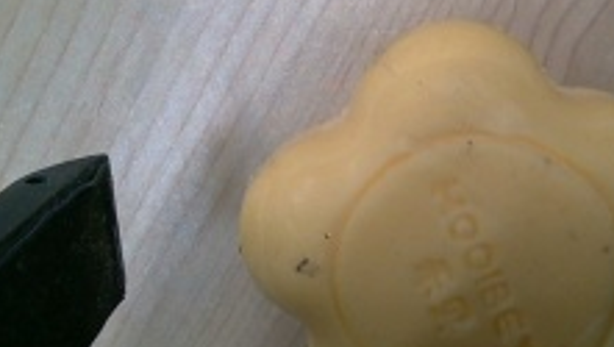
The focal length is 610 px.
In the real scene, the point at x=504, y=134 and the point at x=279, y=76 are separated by 4.9 cm, point to point.
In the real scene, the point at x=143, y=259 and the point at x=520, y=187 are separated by 7.9 cm, point to point.
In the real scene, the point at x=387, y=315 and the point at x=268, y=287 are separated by 1.8 cm, point to point.
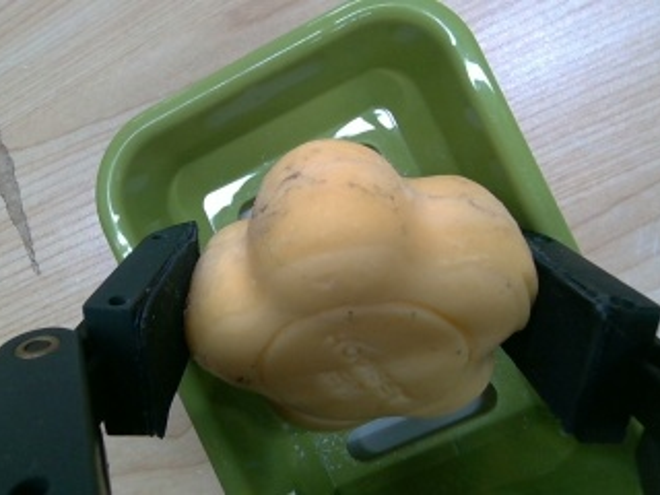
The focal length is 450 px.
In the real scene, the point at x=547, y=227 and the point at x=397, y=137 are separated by 4.7 cm, point to point.
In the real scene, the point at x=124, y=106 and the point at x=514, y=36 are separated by 11.9 cm, point to point.
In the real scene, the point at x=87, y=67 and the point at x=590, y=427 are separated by 16.1 cm, point to point.
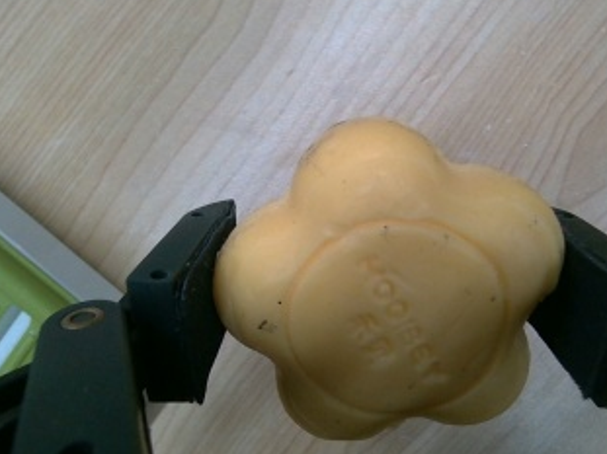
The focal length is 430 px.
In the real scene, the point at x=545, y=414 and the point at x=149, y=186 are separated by 15.2 cm, point to point.
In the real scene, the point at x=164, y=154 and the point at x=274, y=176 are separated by 3.9 cm, point to point.
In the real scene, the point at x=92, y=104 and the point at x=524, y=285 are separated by 14.9 cm, point to point.
